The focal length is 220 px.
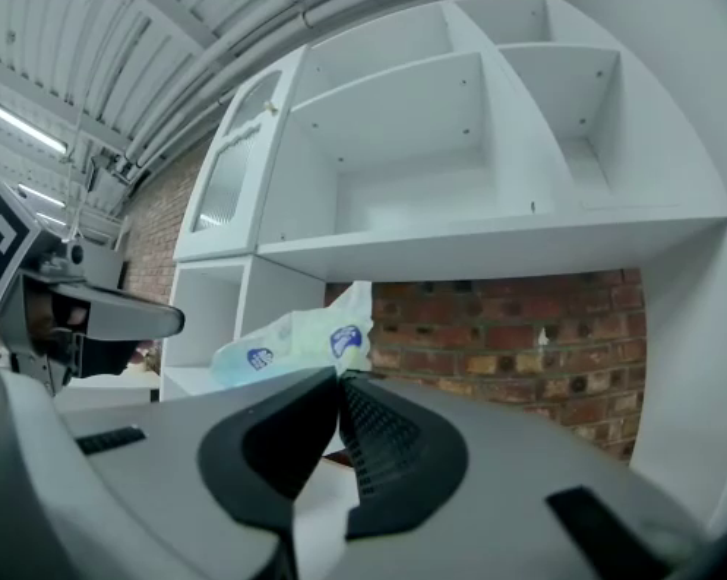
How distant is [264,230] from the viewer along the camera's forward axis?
32.5cm

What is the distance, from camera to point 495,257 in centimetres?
28.0

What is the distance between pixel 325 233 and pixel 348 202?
0.116 meters

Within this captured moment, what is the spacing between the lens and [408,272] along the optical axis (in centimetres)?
39.1

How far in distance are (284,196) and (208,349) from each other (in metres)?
0.431

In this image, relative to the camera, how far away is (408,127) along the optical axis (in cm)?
40.0

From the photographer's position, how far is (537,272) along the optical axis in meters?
0.359

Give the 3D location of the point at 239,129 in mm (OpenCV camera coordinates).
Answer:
(-295, -383, 394)

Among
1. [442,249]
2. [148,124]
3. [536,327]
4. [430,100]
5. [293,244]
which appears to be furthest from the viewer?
[148,124]

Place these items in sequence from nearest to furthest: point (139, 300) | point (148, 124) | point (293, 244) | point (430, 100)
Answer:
1. point (139, 300)
2. point (293, 244)
3. point (430, 100)
4. point (148, 124)

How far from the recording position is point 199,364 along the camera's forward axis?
45.5cm

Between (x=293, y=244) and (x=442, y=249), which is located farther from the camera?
(x=293, y=244)

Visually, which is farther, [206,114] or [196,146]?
[196,146]

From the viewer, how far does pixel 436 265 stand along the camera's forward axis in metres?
0.333

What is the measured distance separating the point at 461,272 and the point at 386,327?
0.234m

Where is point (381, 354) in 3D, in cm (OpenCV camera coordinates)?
(4.3, 15.5, 53.2)

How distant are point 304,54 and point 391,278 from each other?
64.0 cm

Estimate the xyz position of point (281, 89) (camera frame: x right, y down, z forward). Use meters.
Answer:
(-0.179, -0.457, 0.360)

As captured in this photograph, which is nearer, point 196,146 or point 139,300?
point 139,300

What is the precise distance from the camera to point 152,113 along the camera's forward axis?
914 mm

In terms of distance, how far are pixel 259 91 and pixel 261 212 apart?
0.467 meters

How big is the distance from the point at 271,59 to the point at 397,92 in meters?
1.228

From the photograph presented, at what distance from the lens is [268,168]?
0.324 meters
